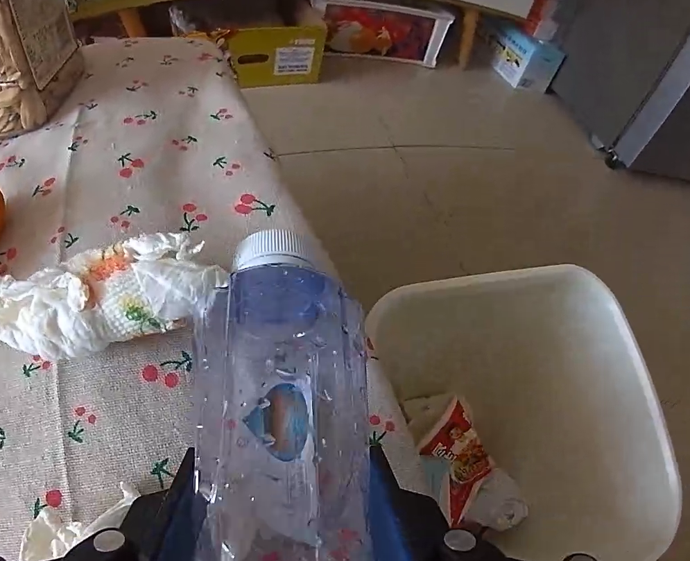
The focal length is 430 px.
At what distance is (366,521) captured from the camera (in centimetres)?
9.1

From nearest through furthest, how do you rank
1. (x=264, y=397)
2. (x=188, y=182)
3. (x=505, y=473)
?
(x=264, y=397) → (x=188, y=182) → (x=505, y=473)

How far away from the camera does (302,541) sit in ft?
0.265

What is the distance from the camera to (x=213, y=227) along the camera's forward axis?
183mm

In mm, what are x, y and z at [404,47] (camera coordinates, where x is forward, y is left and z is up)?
(912, -157, 562)

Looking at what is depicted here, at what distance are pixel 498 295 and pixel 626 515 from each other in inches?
8.40

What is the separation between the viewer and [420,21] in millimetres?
853

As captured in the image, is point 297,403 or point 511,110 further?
point 511,110

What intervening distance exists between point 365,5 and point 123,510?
0.975m

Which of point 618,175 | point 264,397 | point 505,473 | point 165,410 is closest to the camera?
point 264,397

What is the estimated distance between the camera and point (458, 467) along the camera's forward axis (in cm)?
37.6

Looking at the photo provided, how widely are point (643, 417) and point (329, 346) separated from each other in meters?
0.283

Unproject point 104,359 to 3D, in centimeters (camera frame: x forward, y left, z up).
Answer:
(13.6, 8.7, -2.7)

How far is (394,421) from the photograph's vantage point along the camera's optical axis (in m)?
0.153

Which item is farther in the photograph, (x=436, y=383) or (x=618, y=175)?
(x=618, y=175)

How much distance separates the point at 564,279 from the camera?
0.951 ft

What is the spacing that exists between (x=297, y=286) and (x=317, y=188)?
54.2 centimetres

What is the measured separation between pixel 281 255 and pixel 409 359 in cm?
21.9

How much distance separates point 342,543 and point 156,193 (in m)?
0.167

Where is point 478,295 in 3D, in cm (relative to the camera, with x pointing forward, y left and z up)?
(26.4, -8.5, -0.7)

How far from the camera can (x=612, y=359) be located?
0.939 feet

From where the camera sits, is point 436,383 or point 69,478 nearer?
point 69,478

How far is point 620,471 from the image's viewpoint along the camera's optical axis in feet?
0.887
